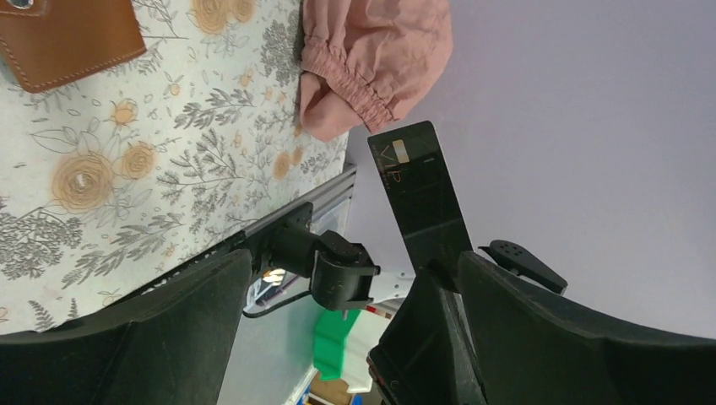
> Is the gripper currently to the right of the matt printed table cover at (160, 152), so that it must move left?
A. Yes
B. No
A. Yes
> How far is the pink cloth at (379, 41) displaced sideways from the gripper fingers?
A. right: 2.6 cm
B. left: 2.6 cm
A. right: 2.6 cm
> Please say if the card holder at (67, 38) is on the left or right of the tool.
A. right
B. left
B. left
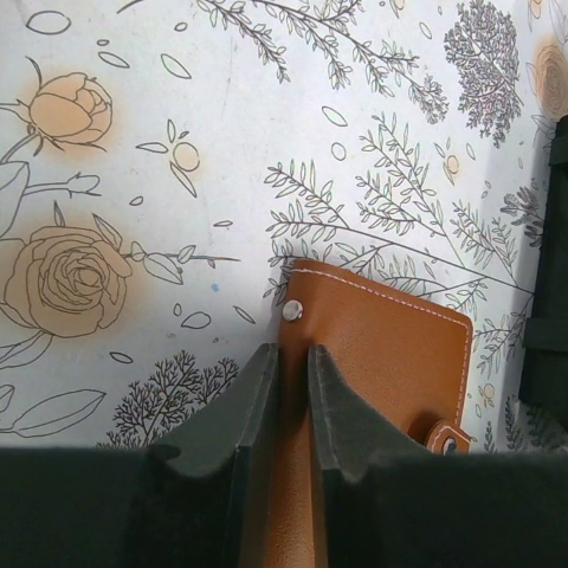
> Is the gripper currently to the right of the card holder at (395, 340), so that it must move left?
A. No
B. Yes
A. No
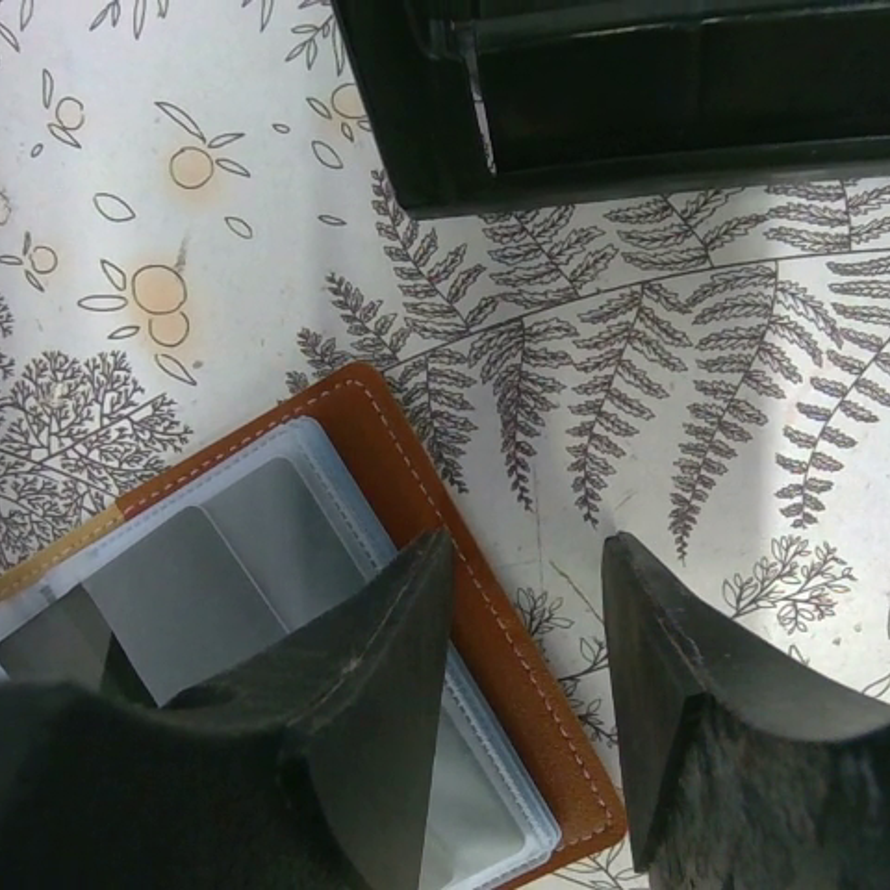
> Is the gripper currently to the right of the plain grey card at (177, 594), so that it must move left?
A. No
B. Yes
B. Yes
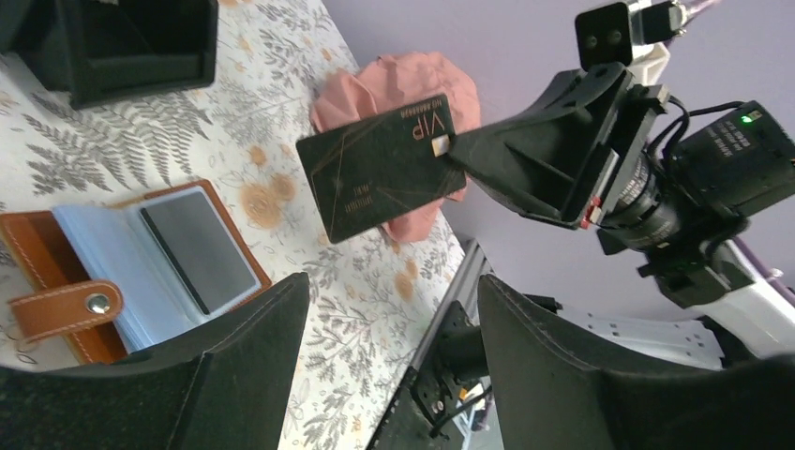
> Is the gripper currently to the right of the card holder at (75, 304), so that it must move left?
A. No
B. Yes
B. Yes
